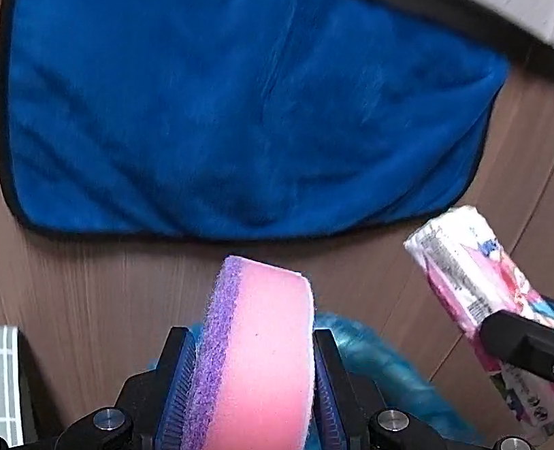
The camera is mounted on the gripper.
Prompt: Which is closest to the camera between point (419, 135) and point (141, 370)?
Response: Point (419, 135)

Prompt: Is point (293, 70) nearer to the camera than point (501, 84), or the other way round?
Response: Point (293, 70)

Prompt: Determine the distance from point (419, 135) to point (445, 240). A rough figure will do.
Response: 137 millimeters

